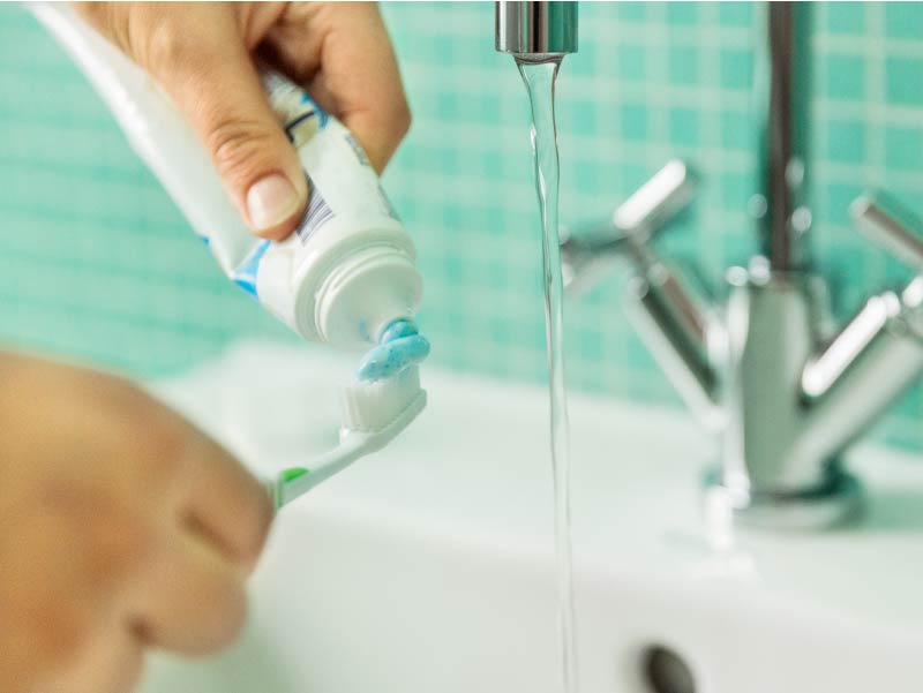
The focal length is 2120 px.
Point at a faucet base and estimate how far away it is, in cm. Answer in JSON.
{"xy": [785, 504], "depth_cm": 73.7}
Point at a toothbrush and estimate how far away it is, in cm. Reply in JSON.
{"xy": [357, 430], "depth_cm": 55.5}
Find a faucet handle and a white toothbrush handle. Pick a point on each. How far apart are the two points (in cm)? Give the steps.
Faucet handle: at (628, 224), depth ≈ 75.1 cm
White toothbrush handle: at (317, 471), depth ≈ 54.1 cm
Gap across the image ≈ 12.2 cm
Depth gap = 75.1 - 54.1 = 21.0 cm
Straight-line distance = √(gap across the image² + depth gap²) = √(12.2² + 21.0²) = 24.3 cm
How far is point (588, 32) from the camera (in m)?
0.807
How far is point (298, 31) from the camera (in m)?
0.646
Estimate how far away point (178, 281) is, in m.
0.973
